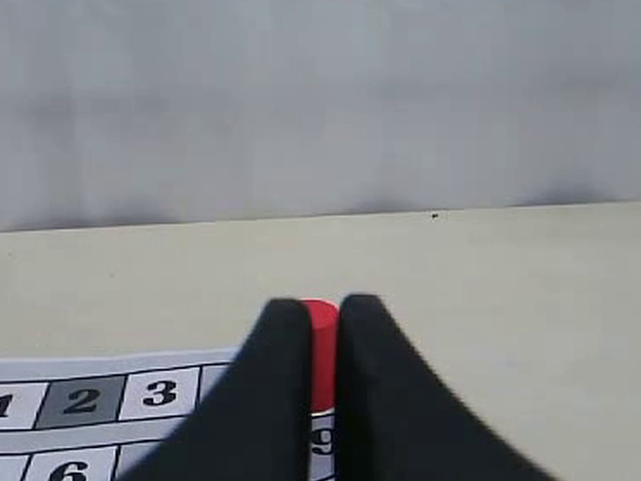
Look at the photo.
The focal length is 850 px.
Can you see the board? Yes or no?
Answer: yes
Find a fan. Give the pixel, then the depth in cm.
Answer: not in view
